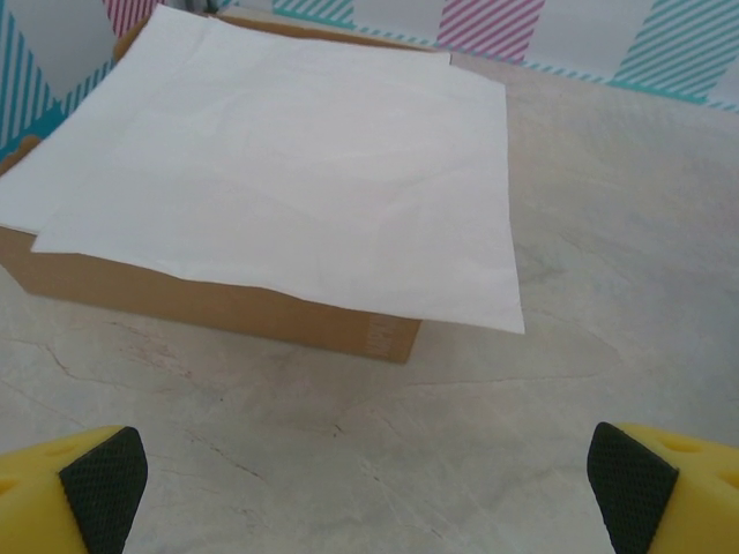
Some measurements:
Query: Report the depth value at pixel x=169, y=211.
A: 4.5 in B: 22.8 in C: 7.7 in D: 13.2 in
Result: C
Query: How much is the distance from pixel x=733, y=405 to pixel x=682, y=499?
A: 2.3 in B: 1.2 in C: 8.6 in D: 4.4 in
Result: C
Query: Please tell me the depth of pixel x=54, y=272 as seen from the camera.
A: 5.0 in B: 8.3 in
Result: B
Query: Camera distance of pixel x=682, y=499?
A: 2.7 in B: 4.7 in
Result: A
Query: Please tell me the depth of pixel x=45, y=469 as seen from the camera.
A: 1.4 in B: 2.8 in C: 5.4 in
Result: B
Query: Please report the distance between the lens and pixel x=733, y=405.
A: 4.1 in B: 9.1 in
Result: B
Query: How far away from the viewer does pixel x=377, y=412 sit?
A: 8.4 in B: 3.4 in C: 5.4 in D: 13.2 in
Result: A
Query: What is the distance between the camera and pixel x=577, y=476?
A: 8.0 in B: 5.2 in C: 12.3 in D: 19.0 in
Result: A
